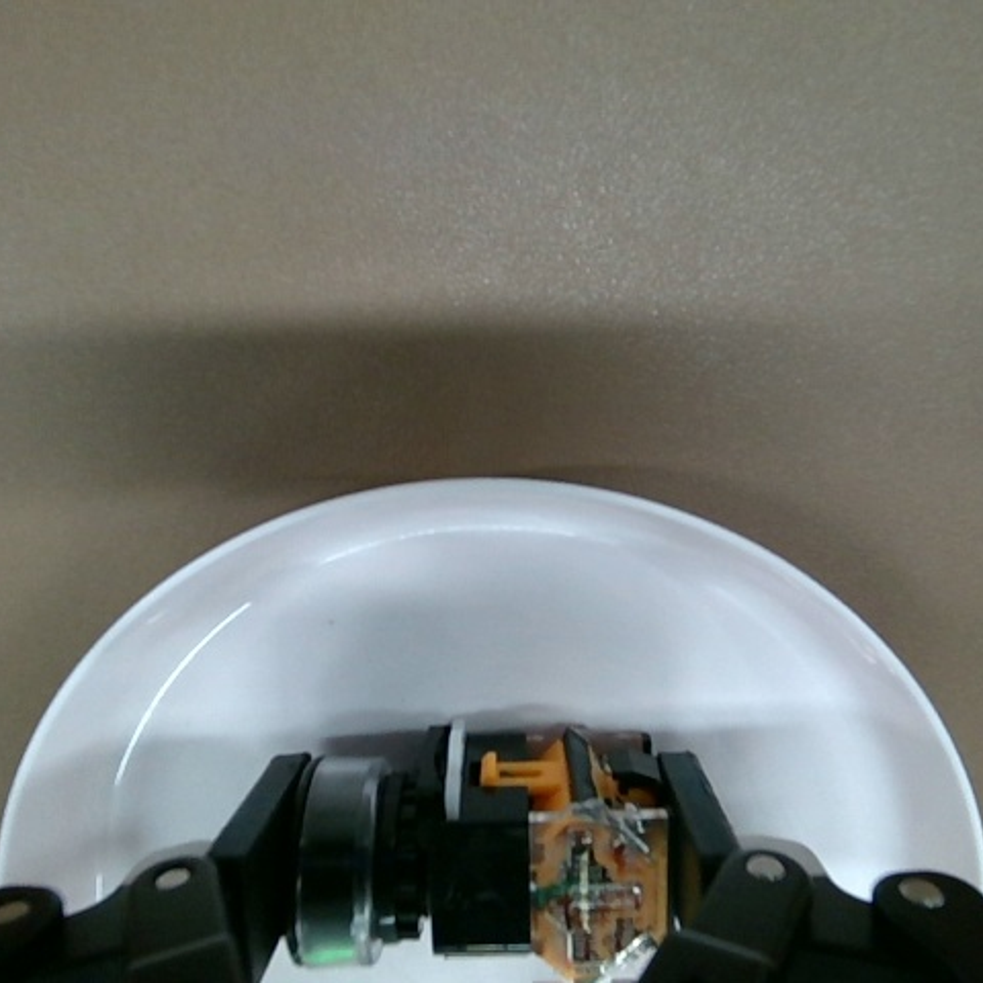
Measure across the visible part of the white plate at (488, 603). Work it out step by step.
Physical size ≈ 15.1 cm
Opposite edges: (57, 697), (915, 684)
Size in pixels = sqrt((915 - 57)^2 + (697 - 684)^2) = 858 px
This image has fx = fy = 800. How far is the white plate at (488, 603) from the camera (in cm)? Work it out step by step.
Depth = focal length * physical size / size in pixels = 800 * 15.1 / 858 = 14.1 cm
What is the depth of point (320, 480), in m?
0.149
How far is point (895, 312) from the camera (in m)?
0.142
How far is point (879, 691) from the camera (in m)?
0.148
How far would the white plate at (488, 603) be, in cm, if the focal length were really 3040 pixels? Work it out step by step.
Depth = focal length * physical size / size in pixels = 3040 * 15.1 / 858 = 53.5 cm
